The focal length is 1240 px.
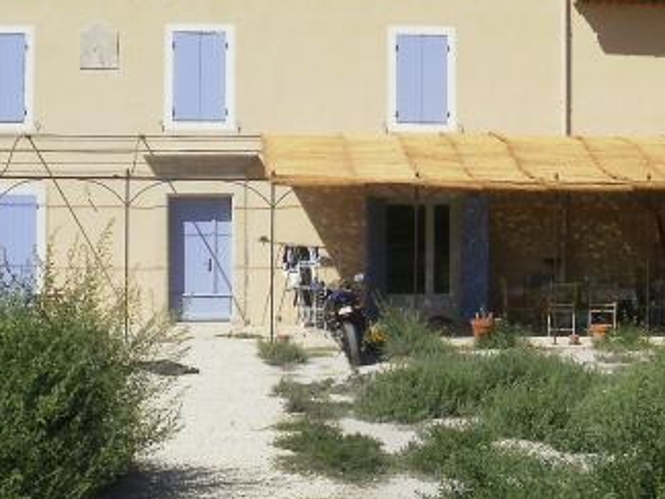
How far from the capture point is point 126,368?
7.41m

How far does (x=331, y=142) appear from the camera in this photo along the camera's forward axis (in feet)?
56.0

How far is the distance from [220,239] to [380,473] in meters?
9.67

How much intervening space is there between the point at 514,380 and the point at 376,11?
8257mm

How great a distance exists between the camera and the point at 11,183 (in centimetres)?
1746

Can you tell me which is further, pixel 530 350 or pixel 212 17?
pixel 212 17

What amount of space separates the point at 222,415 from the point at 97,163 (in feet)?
25.1

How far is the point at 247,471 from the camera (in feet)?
27.9

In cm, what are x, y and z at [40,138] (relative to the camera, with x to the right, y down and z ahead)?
(-413, -157, 1745)

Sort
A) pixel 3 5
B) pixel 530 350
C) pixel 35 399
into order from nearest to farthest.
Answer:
pixel 35 399 → pixel 530 350 → pixel 3 5

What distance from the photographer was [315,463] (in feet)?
28.4

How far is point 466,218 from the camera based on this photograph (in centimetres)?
1740

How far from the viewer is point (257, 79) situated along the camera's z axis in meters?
17.5

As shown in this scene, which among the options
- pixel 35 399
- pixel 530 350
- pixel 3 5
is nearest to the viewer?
pixel 35 399

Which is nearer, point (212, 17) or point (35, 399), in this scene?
point (35, 399)

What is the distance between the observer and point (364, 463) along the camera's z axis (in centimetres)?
848

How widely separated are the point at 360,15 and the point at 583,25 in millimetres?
3290

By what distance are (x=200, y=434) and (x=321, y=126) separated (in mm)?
8507

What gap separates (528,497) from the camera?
5.20 metres

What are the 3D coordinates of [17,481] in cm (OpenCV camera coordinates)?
(-158, 116, 633)

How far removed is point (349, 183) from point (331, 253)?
2.45 meters

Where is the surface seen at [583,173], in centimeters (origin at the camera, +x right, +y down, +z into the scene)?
(328, -100, 1620)

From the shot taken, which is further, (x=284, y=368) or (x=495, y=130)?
(x=495, y=130)
